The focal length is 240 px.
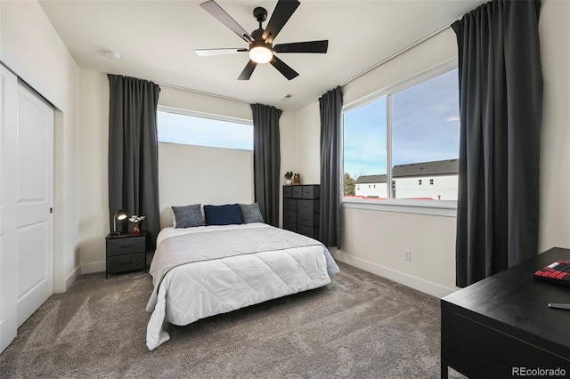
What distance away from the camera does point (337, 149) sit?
11.9 feet

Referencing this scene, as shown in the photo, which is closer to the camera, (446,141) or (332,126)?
(446,141)

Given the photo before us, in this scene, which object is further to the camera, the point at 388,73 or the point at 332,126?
the point at 332,126

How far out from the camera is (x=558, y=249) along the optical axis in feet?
4.87

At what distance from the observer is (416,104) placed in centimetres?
278

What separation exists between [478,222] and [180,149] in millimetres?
3893

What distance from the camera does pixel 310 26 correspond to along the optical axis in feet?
7.58

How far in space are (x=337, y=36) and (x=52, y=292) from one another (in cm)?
400

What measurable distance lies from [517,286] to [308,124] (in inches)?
153

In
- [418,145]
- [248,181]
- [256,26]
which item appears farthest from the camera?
[248,181]

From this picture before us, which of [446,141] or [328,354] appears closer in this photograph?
[328,354]

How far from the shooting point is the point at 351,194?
3.68 meters

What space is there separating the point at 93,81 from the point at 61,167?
4.66 ft

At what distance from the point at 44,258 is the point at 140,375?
184cm

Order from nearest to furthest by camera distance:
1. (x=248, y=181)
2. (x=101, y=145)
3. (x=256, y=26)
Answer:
(x=256, y=26)
(x=101, y=145)
(x=248, y=181)

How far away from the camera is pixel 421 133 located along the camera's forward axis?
272cm

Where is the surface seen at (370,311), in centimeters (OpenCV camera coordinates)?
(78, 111, 215)

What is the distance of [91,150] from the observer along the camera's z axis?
3.25 m

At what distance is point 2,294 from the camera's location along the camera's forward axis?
161 cm

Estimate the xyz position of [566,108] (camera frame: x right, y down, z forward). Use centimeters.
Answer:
(198, -57, 168)

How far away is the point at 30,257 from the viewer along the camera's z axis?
2.11 metres

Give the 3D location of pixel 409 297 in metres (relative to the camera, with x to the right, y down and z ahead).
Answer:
(1.27, 1.11, 2.43)

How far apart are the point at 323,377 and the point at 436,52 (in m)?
3.07
